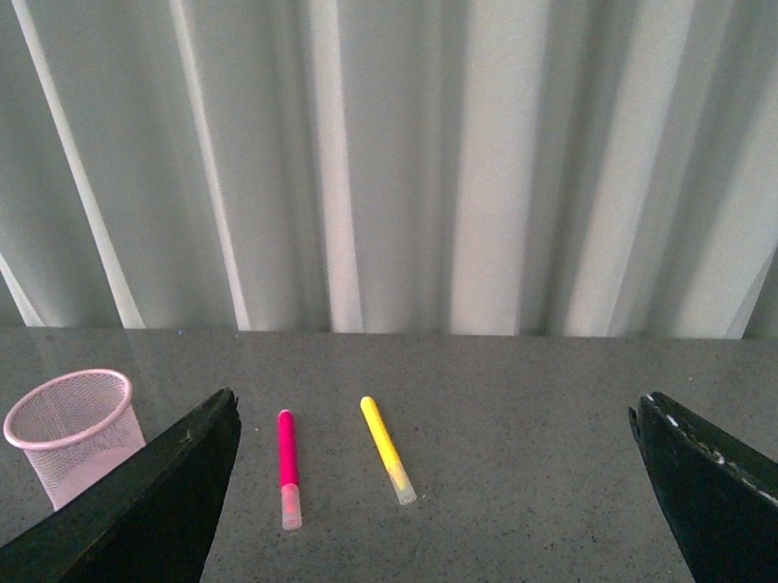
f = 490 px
How far left/right must the TCP travel to sit in line with the pink pen at pixel [287, 448] in mm?

106 millimetres to the left.

Along the tool's pointing axis, how far past the tip is the pink pen at pixel [287, 448] in mm?

249 millimetres along the approach axis.

